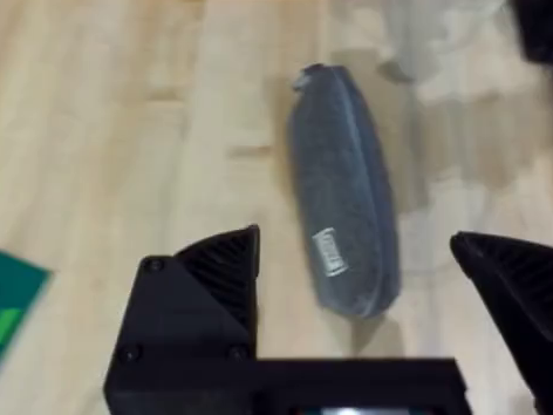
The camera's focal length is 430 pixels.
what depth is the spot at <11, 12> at about 48.6 cm
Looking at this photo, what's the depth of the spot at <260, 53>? about 48.9 cm
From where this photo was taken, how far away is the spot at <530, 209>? about 43.7 cm
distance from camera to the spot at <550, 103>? about 49.5 cm
